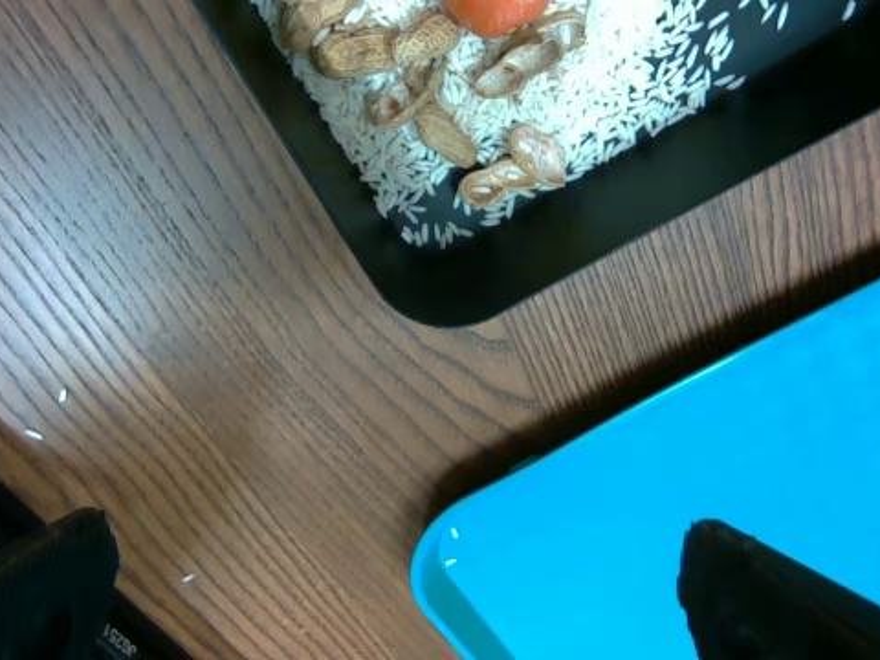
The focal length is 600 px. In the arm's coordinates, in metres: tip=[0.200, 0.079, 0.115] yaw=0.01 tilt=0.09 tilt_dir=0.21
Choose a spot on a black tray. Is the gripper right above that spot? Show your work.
Black tray: pixel (827, 72)
Going straight down, the gripper lands at: (367, 279)
Offset right in the image ≈ 0.134 m
Offset up in the image ≈ 0.068 m
Image right, in the arm's axes = (cos(yaw), sin(yaw)) = (cos(0.01), sin(0.01)) = (1.000, 0.010)
Image up, in the arm's axes = (-sin(yaw), cos(yaw)) = (-0.010, 1.000)
Move = offset right × image right + offset up × image up = 0.134 × (1.000, 0.010) + 0.068 × (-0.010, 1.000) = (0.133, 0.069) m
Target = tip + move = (0.200, 0.079) + (0.133, 0.069) = (0.333, 0.148) m
Length of the move = √(0.133² + 0.069²) = 0.150 m
Lined up (within 0.02 m)? 0.150 ≥ 0.02, so no
